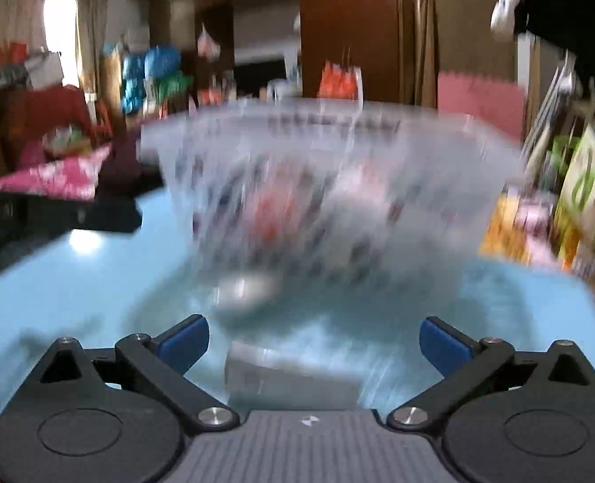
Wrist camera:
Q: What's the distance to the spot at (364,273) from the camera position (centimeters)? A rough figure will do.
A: 23 cm
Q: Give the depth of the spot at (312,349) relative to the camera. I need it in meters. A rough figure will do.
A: 0.21 m
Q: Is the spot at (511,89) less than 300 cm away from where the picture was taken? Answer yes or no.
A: yes
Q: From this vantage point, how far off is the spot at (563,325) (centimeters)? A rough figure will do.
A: 20 cm
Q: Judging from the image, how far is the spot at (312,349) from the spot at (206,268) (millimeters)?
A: 131 mm
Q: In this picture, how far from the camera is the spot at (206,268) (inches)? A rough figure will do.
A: 11 in
